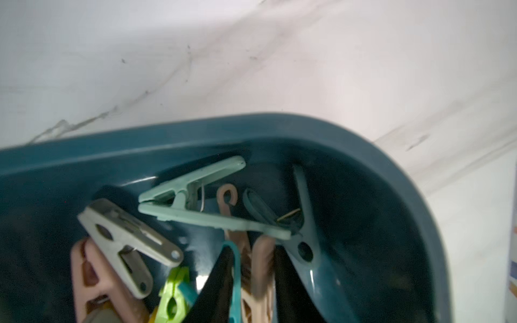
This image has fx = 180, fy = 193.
**to point at the clothespin near (121, 234) how must the gripper move in left right and up down
[A] right 67 millimetres, up 13 millimetres
[B] left 67 millimetres, up 13 millimetres**
B

**What's the camera depth reading for the clothespin near (121, 234)?
[A] 62 millimetres
[B] 92 millimetres**
B

